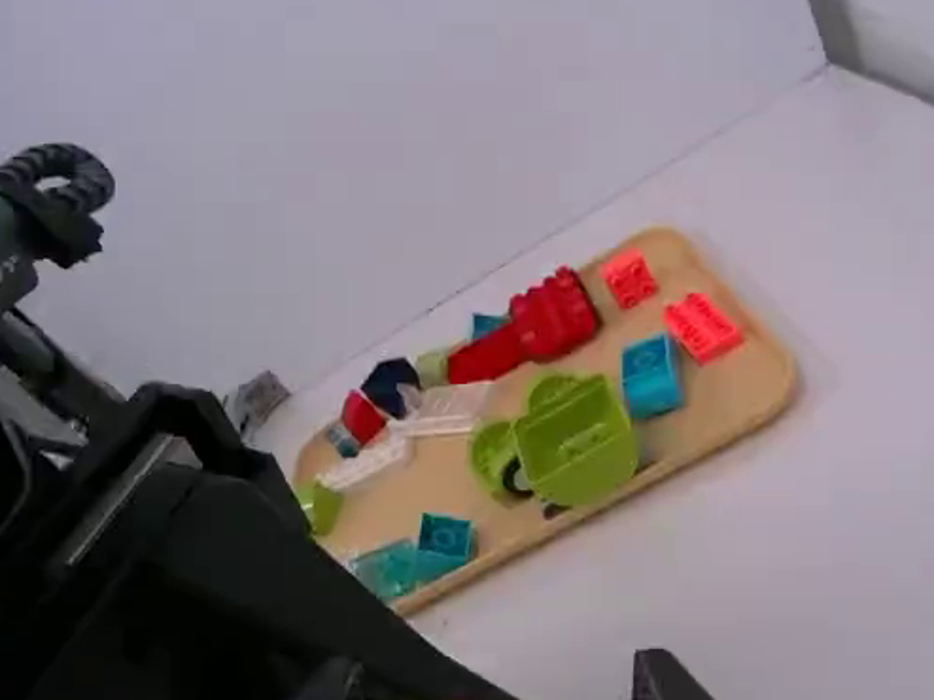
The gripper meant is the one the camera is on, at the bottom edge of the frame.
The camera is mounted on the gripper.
How far does the wooden tray seen at column 738, row 386 sit to either side of the jaws?
1: left: 137 mm
2: right: 137 mm
2

sideways move needed to align with the square blue block seen at column 653, row 379?
1: right: 91 mm
2: left: 91 mm
1

In gripper-forward terms, how far away is the square blue block seen at column 653, row 379 from the tips?
1: 347 mm
2: 164 mm
1

